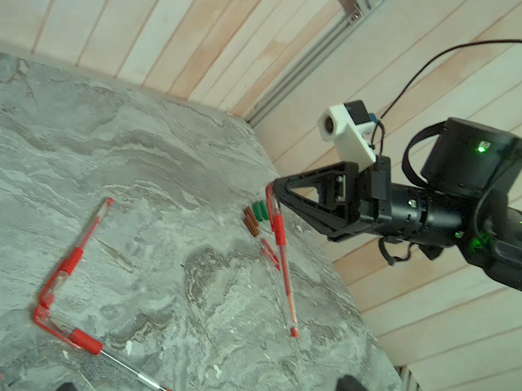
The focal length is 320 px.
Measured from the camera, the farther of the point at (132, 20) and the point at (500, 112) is the point at (500, 112).
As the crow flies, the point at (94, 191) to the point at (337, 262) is 69 cm.
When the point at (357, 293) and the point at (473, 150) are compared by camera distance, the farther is the point at (357, 293).
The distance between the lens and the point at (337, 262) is 90 cm.
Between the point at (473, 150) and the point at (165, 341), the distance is 35 cm.
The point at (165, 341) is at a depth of 33 cm.
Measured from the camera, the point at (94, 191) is 36 cm away.
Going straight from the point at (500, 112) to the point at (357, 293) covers 48 cm.
